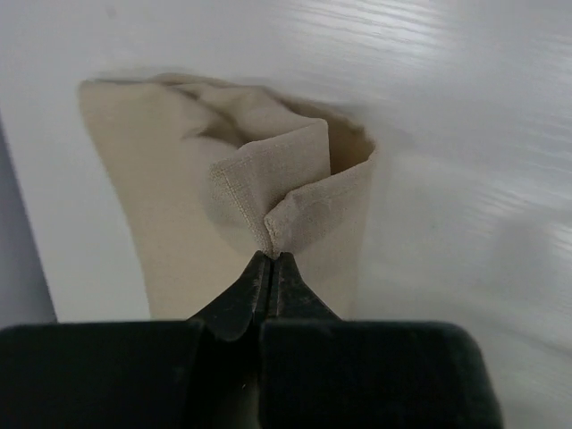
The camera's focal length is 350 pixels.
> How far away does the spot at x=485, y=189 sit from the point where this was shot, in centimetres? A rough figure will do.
Estimated at 19 cm.
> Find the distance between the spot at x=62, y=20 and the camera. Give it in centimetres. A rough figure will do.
Depth: 24 cm.
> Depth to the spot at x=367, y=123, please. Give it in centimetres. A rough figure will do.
Estimated at 19 cm.
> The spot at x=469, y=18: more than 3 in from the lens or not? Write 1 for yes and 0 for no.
1
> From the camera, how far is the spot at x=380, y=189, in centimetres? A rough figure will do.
The camera is 21 cm from the spot at x=380, y=189.
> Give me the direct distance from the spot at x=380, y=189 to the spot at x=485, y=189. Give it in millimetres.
~56 mm
